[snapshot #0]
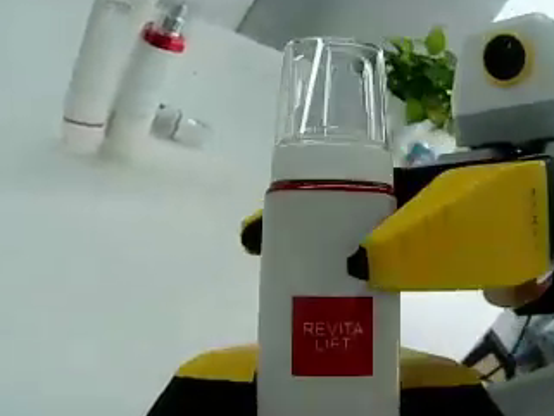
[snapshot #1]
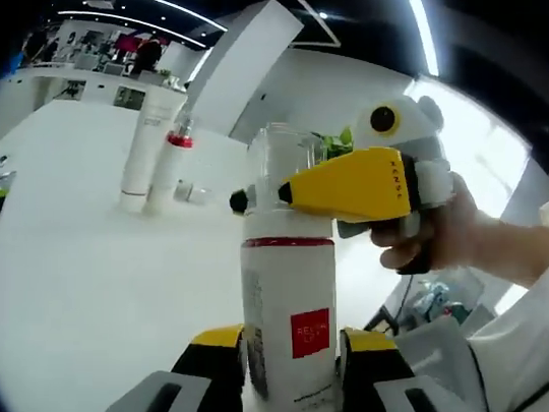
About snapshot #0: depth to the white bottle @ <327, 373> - 6.6cm
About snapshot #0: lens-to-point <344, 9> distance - 268.5cm
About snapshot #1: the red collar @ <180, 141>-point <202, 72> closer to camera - The red collar @ <180, 141>
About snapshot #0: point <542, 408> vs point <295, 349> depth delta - 12.3cm
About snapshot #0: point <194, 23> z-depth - 99.7cm
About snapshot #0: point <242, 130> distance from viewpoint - 55.3cm
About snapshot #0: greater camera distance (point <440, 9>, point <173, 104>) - Point <440, 9>
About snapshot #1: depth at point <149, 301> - 18.8cm
